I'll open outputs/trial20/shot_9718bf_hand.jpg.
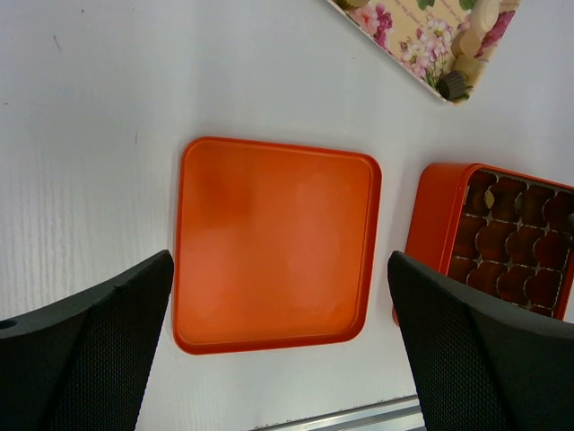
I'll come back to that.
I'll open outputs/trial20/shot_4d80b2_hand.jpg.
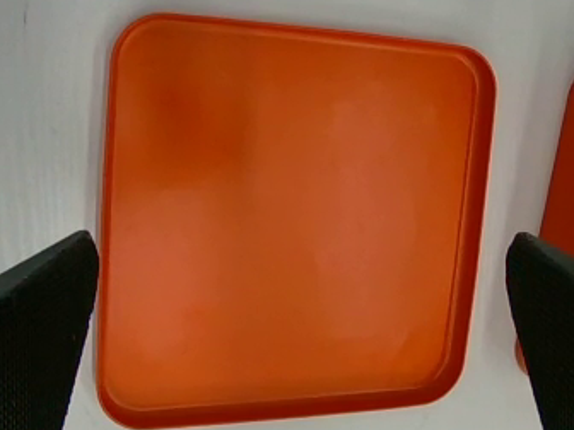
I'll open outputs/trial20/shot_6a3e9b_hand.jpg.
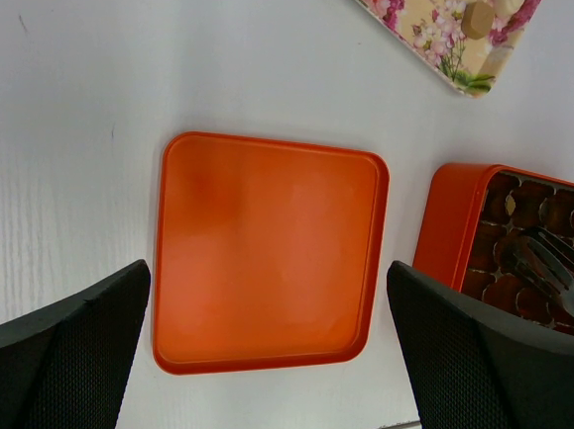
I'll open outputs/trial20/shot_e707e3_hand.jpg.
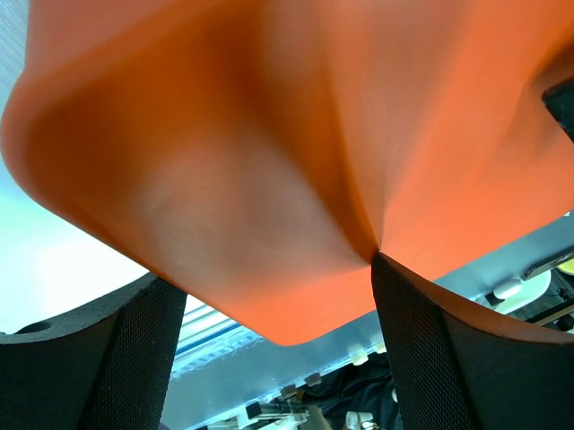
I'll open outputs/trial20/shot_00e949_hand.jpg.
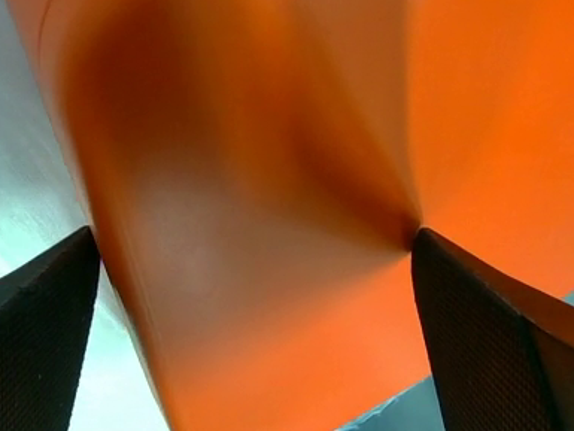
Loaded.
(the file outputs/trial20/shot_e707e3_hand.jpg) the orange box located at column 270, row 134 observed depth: 83 millimeters
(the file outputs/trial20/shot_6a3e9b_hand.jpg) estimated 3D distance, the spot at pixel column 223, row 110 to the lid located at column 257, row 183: 60 millimeters
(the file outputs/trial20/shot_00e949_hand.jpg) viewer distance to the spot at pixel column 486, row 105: 123 millimeters
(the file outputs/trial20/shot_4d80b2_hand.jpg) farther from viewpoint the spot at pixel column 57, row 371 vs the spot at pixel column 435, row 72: the spot at pixel column 435, row 72
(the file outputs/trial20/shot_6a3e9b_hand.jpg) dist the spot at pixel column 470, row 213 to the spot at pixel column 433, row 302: 233 millimeters
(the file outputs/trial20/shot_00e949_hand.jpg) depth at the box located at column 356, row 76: 98 millimeters
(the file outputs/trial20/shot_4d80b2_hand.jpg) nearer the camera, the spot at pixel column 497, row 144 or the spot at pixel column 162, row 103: the spot at pixel column 162, row 103
